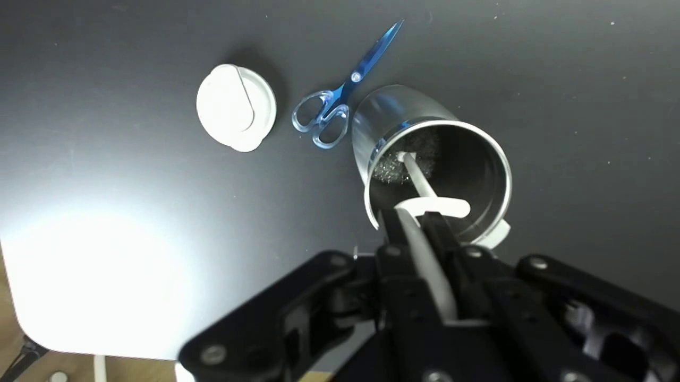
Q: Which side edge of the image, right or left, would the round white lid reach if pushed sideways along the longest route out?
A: Right.
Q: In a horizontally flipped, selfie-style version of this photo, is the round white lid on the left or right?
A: Right.
